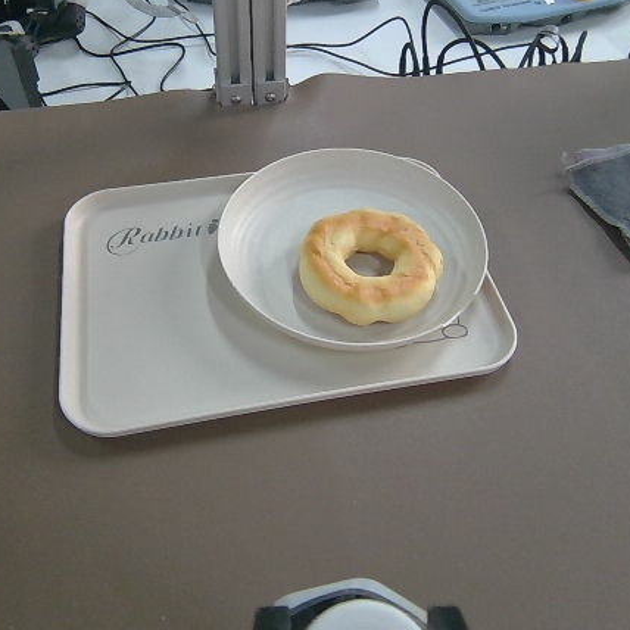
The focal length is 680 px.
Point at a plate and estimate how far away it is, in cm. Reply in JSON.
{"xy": [267, 240], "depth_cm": 52.7}
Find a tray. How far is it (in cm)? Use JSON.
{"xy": [147, 351], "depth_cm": 46.4}
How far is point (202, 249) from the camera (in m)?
0.526
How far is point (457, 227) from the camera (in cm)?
53.2
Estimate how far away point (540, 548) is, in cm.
39.0
